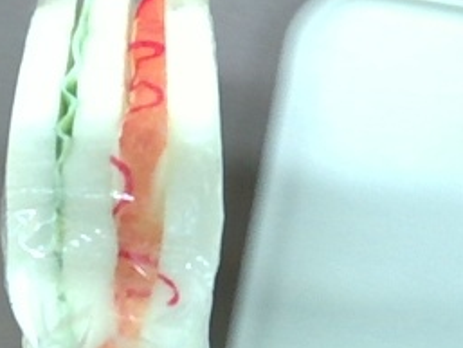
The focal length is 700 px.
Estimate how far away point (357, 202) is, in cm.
33.9
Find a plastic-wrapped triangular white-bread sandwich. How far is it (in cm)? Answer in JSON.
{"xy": [114, 128], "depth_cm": 14.6}
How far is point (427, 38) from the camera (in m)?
0.324
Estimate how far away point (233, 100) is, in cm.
33.6
